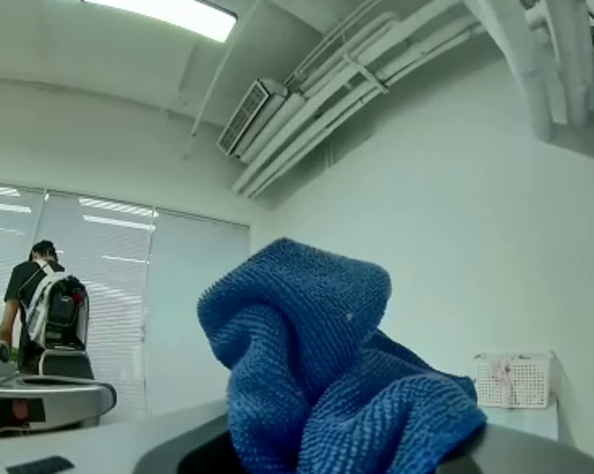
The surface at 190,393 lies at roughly 2.0 m from the camera.
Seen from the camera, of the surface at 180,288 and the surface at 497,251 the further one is the surface at 180,288.
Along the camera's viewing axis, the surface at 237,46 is 1.9 m out.
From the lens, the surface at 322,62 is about 1.8 m away.
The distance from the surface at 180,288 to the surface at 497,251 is 2.6 m.
